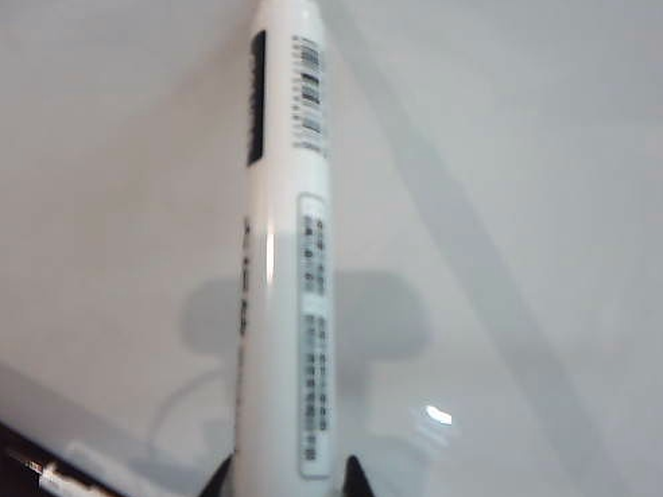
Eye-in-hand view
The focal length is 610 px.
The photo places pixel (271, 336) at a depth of 0.098 metres.
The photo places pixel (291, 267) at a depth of 0.102 metres.
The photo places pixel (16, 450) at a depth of 0.401 metres.
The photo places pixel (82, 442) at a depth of 0.363 metres.
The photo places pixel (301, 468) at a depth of 0.090 metres.
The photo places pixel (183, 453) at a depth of 0.310 metres.
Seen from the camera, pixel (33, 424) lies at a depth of 0.384 metres.
